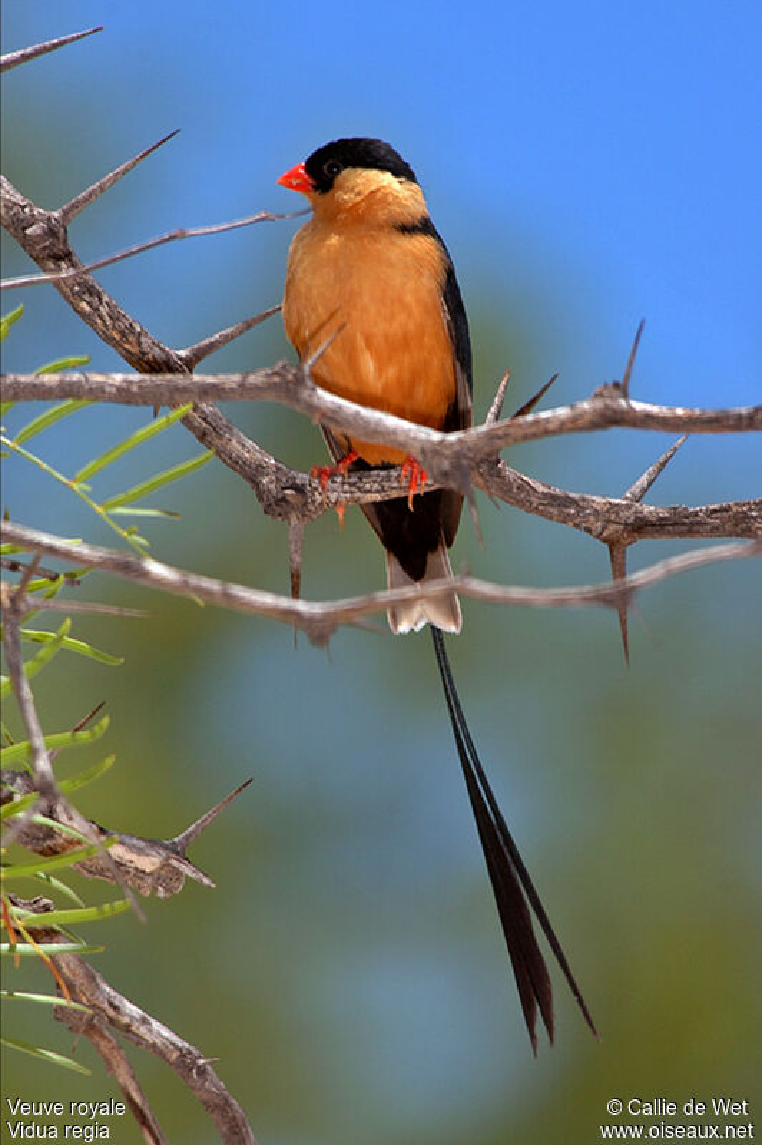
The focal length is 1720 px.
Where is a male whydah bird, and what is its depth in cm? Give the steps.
Position in the image: (428, 383)
Edge pixels: (343, 139), (536, 1049)
Size in pixels = √((536 - 343)² + (1049 - 139)²) = 930 px
Actual size ≈ 24.0 cm
Depth = focal length × actual size / size in pixels = 1720 × 24.0 / 930 = 44.4 cm
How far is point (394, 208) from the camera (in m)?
0.450
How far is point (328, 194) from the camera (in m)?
0.458
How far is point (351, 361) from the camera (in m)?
0.436
